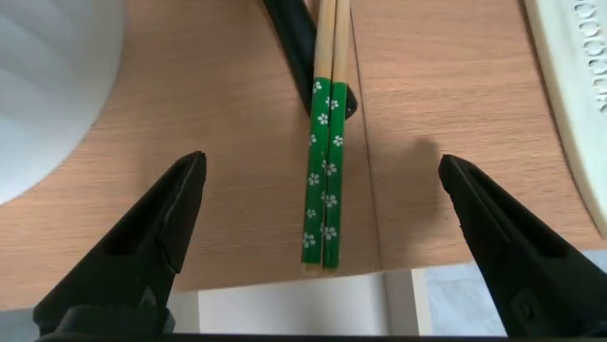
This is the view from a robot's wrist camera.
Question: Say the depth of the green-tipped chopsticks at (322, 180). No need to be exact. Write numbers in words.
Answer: Twelve centimetres

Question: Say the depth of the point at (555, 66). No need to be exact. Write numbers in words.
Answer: Sixteen centimetres

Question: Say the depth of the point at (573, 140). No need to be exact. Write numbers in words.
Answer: Fifteen centimetres

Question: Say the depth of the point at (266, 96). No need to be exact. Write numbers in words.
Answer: Fifteen centimetres

